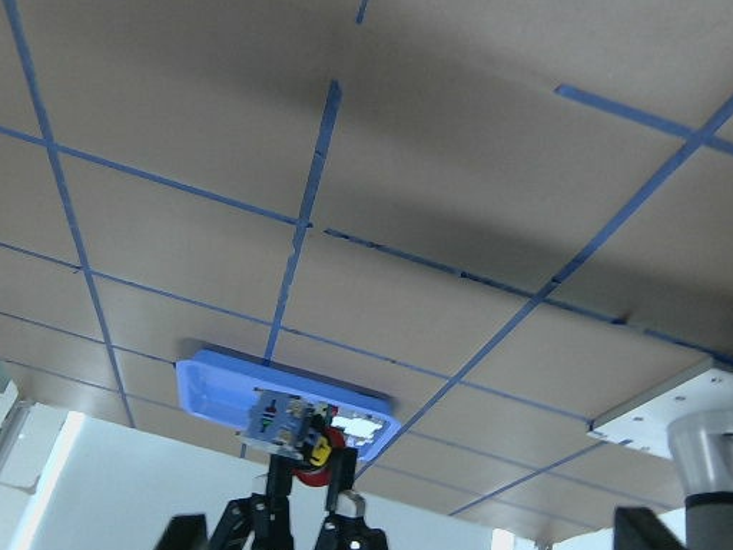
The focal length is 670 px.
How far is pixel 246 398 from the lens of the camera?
1.084 metres

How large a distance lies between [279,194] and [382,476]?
864mm

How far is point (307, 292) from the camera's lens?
74.0 centimetres

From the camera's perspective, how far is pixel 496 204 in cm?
54.5

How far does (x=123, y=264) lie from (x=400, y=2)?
1.647 ft

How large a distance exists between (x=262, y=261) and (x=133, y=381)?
1.858 feet

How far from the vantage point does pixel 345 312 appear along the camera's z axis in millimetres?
761

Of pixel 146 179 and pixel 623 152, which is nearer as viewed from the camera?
pixel 623 152

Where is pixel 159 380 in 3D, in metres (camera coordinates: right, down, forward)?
(-0.346, 0.176, 1.109)

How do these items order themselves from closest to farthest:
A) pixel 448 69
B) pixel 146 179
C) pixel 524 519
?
pixel 448 69
pixel 146 179
pixel 524 519

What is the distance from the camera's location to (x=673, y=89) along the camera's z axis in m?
0.418

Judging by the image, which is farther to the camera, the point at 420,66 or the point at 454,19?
the point at 420,66

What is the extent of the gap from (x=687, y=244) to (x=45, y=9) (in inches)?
20.34

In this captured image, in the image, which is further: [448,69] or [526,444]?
[526,444]

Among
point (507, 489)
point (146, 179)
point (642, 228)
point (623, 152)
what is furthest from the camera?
point (507, 489)

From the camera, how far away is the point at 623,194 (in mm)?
505

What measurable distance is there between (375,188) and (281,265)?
0.183 meters

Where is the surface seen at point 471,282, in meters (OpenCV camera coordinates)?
(0.103, 0.008, 0.653)

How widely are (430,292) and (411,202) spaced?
14.4 cm

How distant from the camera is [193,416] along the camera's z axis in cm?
124.7

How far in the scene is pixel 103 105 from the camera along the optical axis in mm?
544

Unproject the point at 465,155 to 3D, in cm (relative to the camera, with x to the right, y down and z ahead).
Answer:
(7.5, -9.0, 50.5)

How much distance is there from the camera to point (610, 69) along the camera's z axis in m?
0.416
